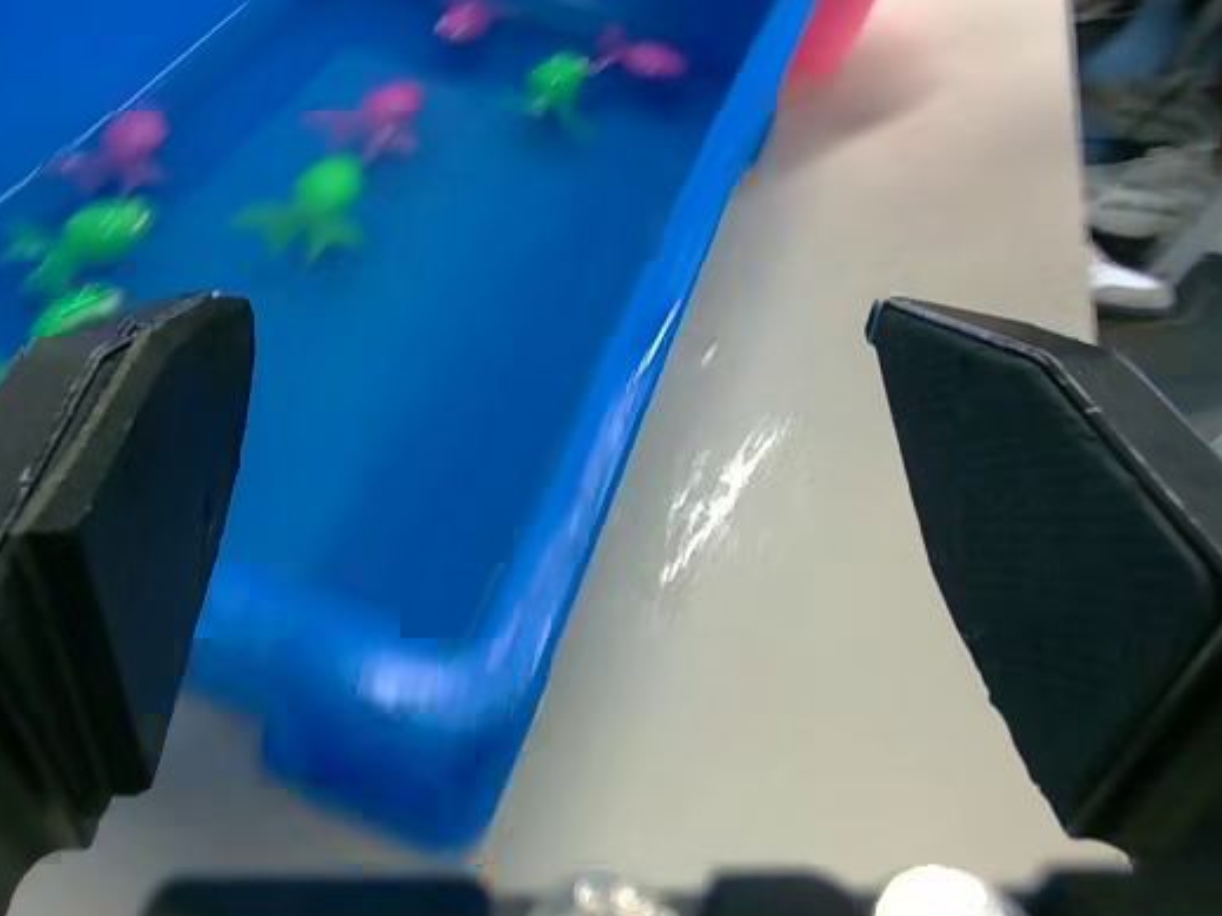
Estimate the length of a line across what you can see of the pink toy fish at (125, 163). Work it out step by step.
True span ~ 2.0 cm
Edges: (102, 133), (142, 185)
Apparent span = sqrt((142 - 102)**2 + (185 - 133)**2) = 66 px
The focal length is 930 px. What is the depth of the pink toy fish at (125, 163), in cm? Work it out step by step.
Depth = focal length * true span / apparent span = 930 * 2.0 / 66 = 28.2 cm
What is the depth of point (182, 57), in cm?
30.0
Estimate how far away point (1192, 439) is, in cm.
6.7
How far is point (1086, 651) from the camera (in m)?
0.066
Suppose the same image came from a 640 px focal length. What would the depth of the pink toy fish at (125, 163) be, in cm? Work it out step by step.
Depth = focal length * true span / apparent span = 640 * 2.0 / 66 = 19.4 cm
